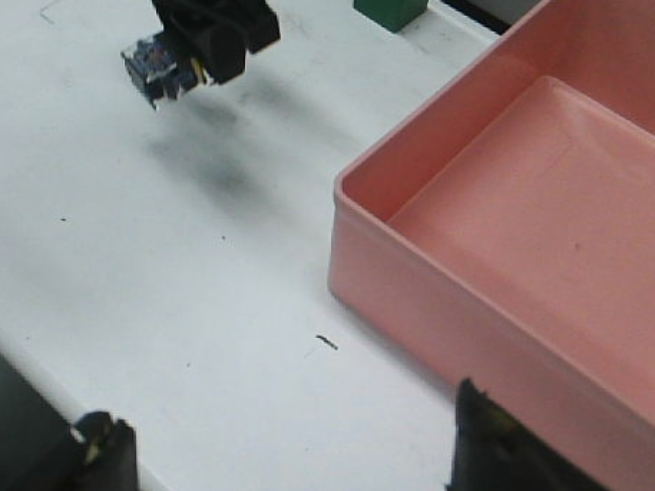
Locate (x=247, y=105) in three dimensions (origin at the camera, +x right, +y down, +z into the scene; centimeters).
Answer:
(-6.2, -10.9, 54.6)

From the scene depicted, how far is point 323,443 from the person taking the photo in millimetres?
405

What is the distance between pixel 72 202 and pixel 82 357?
0.12 m

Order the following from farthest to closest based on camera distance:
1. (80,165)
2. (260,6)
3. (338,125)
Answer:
(338,125), (80,165), (260,6)

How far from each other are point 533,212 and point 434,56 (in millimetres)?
165

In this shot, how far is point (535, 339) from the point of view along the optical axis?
1.135ft

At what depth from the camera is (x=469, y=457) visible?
0.346 ft

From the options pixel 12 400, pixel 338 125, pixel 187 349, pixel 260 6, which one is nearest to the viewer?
pixel 260 6

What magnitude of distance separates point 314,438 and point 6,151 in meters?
0.29

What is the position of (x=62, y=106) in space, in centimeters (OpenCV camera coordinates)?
(-19.8, -10.4, 51.8)

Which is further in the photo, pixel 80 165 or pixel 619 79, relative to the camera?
pixel 619 79

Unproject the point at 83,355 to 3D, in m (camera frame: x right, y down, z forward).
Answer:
(-0.146, 0.066, 0.412)

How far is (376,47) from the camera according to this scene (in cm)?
59.8

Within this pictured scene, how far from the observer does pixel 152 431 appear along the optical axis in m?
0.39

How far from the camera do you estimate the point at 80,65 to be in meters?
0.54

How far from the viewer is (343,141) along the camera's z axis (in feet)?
1.77

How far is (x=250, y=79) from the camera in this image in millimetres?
562

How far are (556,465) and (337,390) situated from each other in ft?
1.12

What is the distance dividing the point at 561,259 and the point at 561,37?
18.3cm

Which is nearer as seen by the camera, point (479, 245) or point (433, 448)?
point (433, 448)

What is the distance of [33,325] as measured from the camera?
0.42 meters

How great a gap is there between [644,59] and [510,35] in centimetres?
13.8

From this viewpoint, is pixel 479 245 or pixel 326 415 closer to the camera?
pixel 326 415
